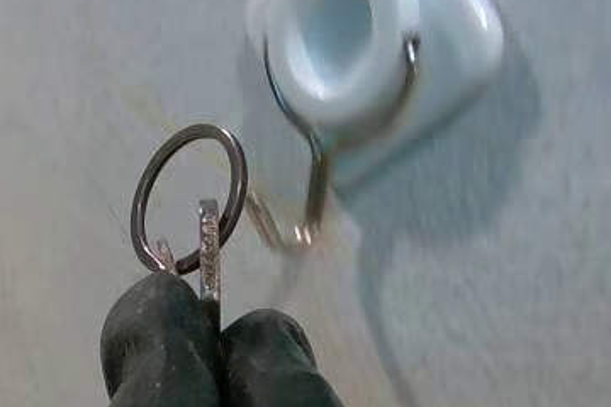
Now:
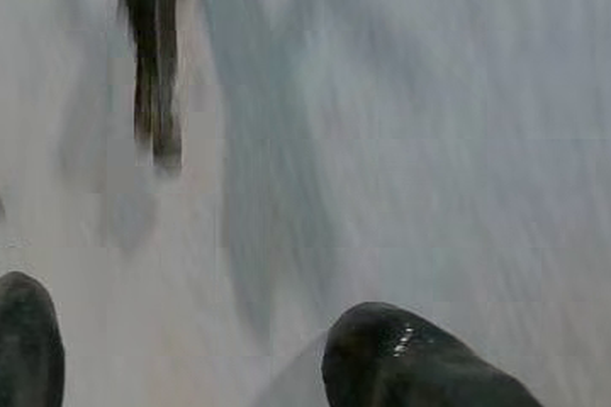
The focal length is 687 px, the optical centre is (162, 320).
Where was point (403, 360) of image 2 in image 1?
on the gripper
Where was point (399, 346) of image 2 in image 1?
on the gripper
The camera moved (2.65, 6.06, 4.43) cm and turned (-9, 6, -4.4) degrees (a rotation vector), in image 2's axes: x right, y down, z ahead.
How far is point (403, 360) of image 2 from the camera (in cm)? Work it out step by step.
Same point in image 1: it moves with the camera, so can't triangulate
Depth: about 8.5 cm
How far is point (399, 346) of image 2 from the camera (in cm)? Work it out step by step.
Same point in image 1: it moves with the camera, so can't triangulate
Depth: about 8.8 cm
